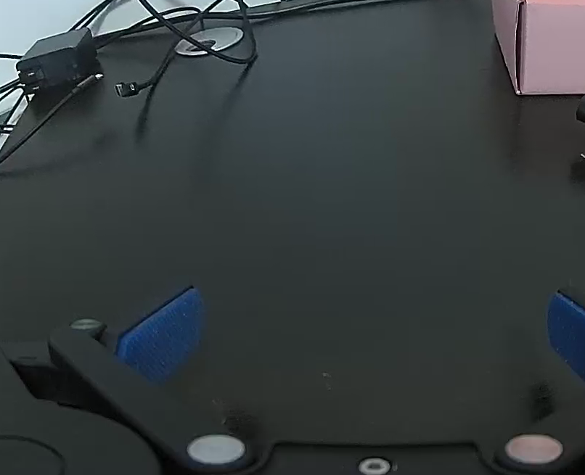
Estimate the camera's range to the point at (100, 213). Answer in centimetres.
The distance between the lens and the point at (100, 213) is 26.5 centimetres.
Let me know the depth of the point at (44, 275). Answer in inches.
The estimated depth of the point at (44, 275) from the camera is 9.2 inches.
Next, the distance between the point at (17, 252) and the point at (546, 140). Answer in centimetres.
The straight-line distance between the point at (17, 252) and the point at (546, 140) is 27.2 centimetres.
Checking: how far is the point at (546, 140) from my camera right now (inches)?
The distance from the camera to the point at (546, 140) is 9.7 inches.
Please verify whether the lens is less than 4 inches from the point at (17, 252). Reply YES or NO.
NO
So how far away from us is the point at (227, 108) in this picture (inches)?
The point at (227, 108) is at a depth of 13.0 inches.
